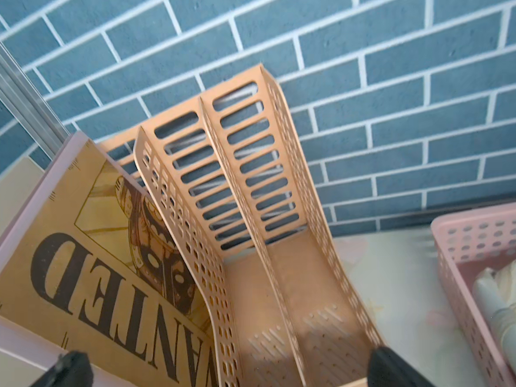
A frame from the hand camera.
Give the along-axis distance from the fingertip plane to the WANTED board at column 108, row 314. Use inches.
Approx. 4.3 inches.

If the gripper were to line up with the WANTED board at column 108, row 314, would it shift left or right?
From what I can see, left.

